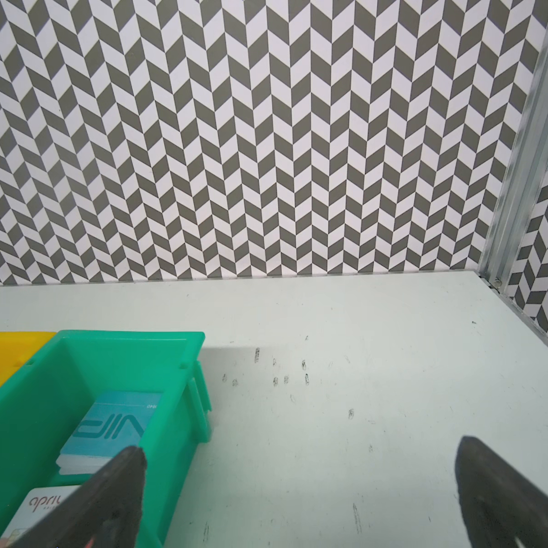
Distance of the blue VIP card from the gripper fingertips, in cm?

20.9 cm

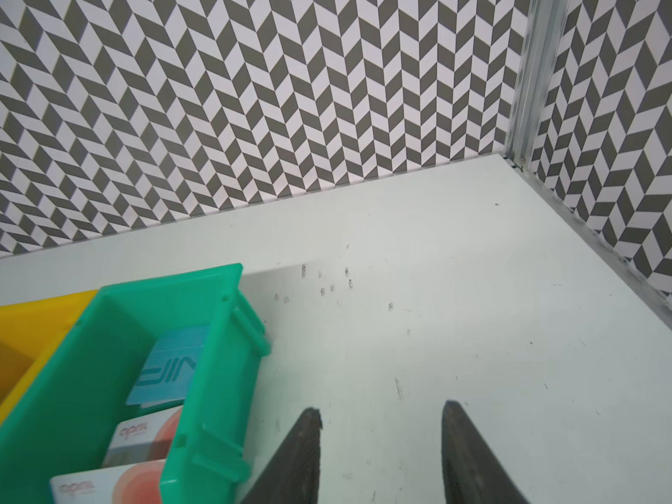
Distance of the blue card from the gripper fingertips, in cm?

22.9 cm

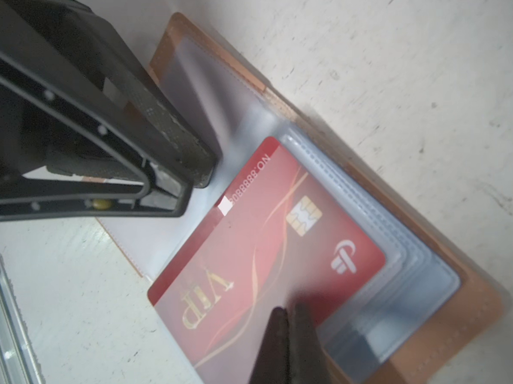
Distance of the red card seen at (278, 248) from the gripper fingertips, in cm?

2.3 cm

